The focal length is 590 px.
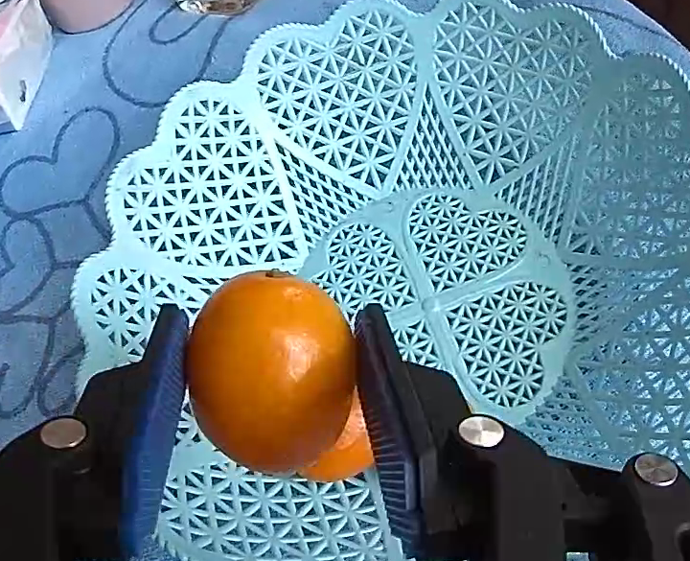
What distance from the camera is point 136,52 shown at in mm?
305

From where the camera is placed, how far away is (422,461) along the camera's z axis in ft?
0.259

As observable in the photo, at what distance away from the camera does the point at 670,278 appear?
172 millimetres

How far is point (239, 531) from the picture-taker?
0.488 feet

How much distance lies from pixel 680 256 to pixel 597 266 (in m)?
0.034

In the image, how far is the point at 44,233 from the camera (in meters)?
0.250

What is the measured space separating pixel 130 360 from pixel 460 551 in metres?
0.133

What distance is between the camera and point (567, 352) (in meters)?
0.191

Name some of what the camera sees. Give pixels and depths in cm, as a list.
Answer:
- basket (464, 161): 22.7 cm

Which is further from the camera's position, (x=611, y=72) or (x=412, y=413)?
(x=611, y=72)

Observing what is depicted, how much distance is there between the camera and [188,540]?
135mm

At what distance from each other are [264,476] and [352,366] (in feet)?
0.241

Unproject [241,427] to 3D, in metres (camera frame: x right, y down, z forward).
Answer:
(-0.019, 0.029, 0.111)

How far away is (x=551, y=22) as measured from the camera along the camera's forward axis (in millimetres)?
194

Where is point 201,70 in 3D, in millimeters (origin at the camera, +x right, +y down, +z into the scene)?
(-75, -110, 290)

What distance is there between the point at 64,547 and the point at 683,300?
17.5 centimetres

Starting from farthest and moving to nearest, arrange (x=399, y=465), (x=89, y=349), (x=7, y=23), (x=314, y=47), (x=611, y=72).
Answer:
(x=7, y=23)
(x=314, y=47)
(x=611, y=72)
(x=89, y=349)
(x=399, y=465)

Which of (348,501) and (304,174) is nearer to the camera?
(348,501)
